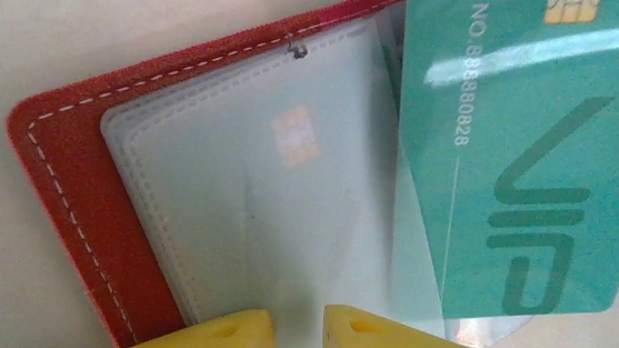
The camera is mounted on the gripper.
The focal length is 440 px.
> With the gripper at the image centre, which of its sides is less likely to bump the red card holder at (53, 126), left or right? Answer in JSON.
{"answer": "right"}
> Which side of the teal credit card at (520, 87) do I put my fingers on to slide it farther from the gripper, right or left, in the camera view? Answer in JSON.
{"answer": "left"}
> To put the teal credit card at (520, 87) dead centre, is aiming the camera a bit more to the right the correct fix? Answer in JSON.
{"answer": "yes"}
